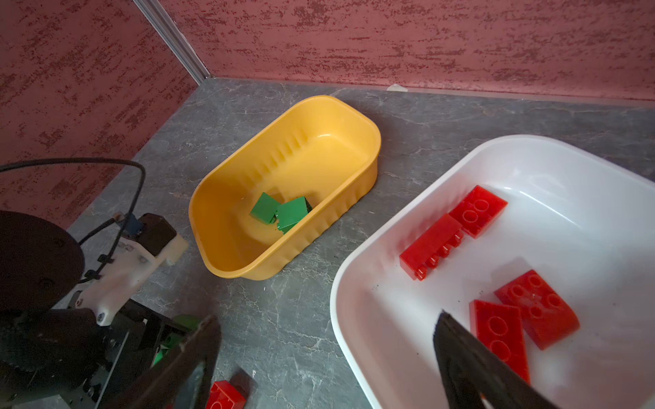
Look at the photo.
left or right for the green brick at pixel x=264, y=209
left

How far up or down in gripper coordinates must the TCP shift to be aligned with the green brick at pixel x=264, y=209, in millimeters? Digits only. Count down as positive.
65

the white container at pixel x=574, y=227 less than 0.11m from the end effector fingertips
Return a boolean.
False

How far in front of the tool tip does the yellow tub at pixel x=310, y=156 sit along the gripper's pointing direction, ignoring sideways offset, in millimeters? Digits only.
293

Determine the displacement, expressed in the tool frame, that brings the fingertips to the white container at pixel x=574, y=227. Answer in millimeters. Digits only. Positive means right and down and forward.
(233, 30, 114)

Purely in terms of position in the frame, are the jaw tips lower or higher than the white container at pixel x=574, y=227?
Lower

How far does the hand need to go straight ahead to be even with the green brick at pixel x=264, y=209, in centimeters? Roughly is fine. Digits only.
21

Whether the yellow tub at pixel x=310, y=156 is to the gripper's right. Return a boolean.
False

